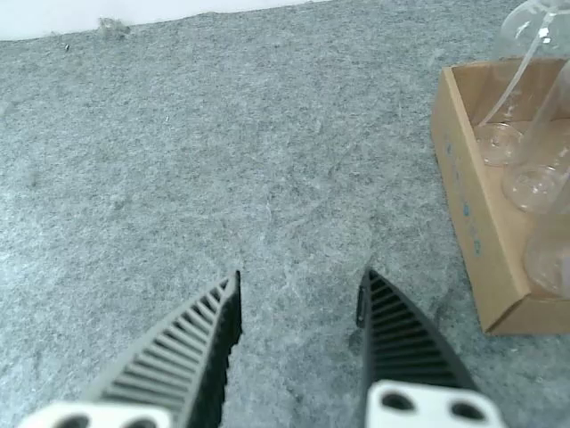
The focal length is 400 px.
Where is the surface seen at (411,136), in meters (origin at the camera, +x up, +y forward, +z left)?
(0.062, 0.314, -0.100)

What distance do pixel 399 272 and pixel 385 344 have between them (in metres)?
0.159

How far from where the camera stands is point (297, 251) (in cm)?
26.2

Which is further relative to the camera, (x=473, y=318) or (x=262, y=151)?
(x=262, y=151)

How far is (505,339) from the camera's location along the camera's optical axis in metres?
0.213

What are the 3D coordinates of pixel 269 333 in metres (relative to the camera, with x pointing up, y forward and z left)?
(-0.067, 0.229, 0.008)

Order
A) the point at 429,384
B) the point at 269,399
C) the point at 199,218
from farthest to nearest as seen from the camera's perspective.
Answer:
the point at 199,218 → the point at 269,399 → the point at 429,384

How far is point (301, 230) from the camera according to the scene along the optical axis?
0.273m

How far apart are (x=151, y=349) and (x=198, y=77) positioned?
1.143 ft

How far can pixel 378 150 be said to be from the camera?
310 millimetres

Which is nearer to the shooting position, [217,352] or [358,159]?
[217,352]

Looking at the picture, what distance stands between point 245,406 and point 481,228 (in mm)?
153

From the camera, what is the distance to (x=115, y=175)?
1.061 feet

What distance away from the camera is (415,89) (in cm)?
34.7

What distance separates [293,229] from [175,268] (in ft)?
0.272

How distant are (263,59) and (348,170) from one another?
0.171 meters

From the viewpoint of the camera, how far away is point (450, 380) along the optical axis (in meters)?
0.083

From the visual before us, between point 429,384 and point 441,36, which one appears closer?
point 429,384

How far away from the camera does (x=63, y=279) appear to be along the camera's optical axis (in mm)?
271

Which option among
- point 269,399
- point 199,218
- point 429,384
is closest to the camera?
point 429,384

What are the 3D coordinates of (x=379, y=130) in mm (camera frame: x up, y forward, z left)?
(69, 323, -77)

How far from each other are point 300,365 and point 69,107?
0.325 meters

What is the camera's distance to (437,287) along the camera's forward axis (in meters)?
0.237
